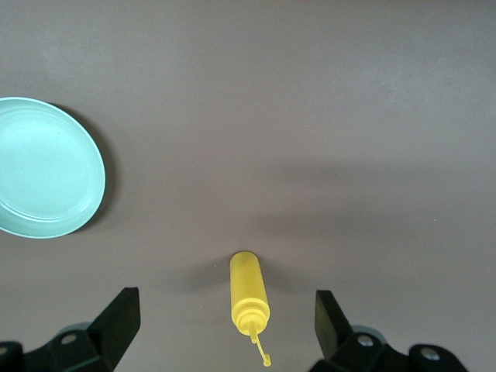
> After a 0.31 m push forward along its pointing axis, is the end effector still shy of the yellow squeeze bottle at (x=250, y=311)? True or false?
False.
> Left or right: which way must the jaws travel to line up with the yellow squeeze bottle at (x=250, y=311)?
Right.
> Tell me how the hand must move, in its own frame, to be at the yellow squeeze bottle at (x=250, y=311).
Right 0.013 m, down 0.109 m, forward 0.179 m.
